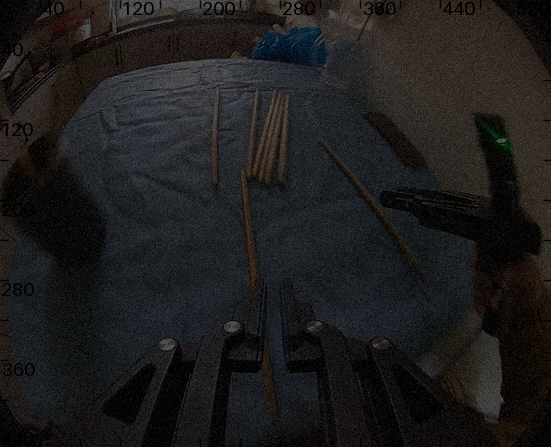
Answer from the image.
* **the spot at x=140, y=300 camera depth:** 14 cm
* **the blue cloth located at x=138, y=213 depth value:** 17 cm
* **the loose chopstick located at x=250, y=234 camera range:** 19 cm
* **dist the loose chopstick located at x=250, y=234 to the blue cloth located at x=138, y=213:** 11 cm
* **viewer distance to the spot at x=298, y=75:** 43 cm
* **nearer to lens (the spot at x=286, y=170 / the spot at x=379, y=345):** the spot at x=379, y=345
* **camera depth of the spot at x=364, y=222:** 23 cm
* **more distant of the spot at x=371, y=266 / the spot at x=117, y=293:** the spot at x=371, y=266
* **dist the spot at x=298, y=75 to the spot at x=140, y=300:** 57 cm
